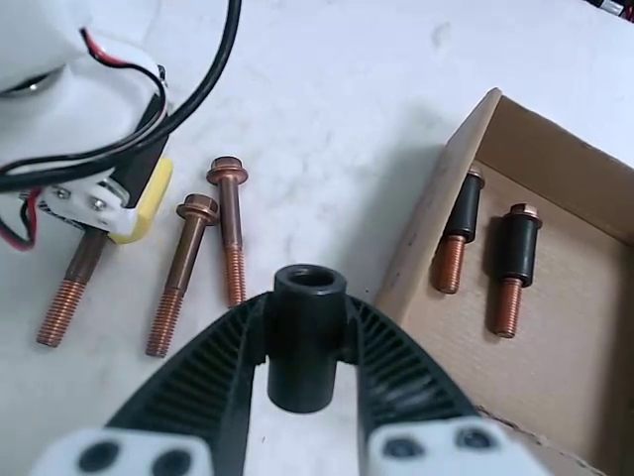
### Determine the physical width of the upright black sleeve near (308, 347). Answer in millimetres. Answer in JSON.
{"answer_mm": 22}

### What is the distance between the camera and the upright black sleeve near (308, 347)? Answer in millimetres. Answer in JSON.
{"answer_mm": 119}

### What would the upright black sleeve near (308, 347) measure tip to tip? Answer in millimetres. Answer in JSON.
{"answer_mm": 42}

